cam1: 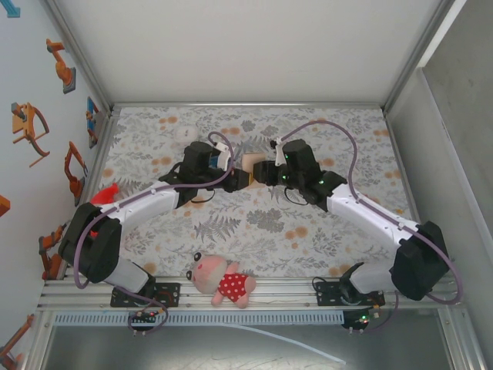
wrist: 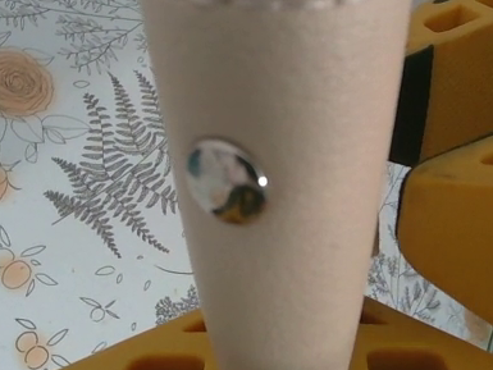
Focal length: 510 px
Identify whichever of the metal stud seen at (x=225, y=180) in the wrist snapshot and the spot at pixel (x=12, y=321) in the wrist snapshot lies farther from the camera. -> The spot at pixel (x=12, y=321) in the wrist snapshot.
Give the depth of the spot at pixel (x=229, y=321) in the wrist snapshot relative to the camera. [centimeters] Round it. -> 5 centimetres.
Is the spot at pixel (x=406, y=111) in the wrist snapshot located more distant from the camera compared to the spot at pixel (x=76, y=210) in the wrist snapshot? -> No.
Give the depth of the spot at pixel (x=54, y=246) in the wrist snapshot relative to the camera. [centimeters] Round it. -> 25 centimetres.
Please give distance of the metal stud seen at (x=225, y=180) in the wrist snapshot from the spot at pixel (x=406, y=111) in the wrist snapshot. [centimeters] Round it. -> 7 centimetres.
